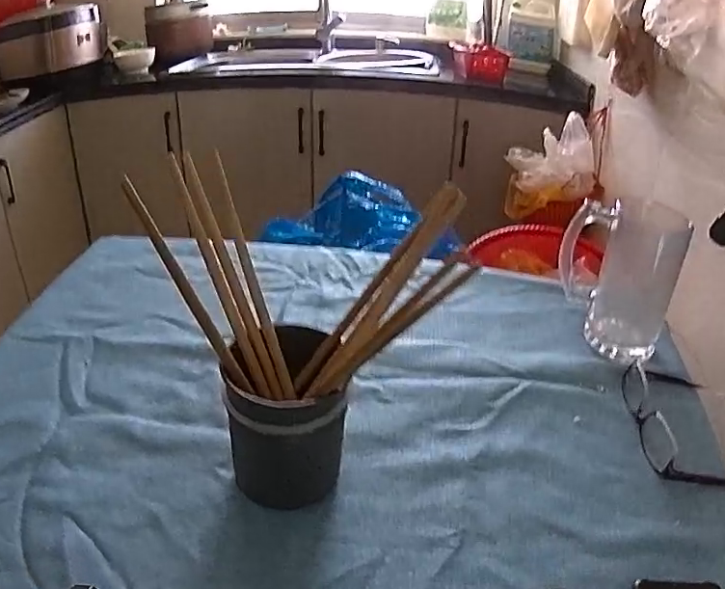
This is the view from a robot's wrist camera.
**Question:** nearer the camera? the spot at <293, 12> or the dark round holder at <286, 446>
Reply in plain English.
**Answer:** Comparing how far the spot at <293, 12> and the dark round holder at <286, 446> are from the camera, the nearer is the dark round holder at <286, 446>.

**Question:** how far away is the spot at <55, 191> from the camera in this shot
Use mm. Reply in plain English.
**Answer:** From where the picture was taken, the spot at <55, 191> is about 1531 mm away.

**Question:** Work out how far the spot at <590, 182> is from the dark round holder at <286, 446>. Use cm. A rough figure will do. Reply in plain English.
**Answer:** The direct distance between the spot at <590, 182> and the dark round holder at <286, 446> works out to 114 cm.

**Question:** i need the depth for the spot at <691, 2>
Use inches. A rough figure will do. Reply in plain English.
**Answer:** From the lens, the spot at <691, 2> is about 23 in away.

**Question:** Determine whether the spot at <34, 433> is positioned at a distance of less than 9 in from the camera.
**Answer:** no

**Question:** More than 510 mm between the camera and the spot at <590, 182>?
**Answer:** yes

